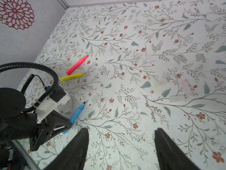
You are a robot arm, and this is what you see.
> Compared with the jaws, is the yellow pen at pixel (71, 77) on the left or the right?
Left
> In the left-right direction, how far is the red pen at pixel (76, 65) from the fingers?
Left by 191mm
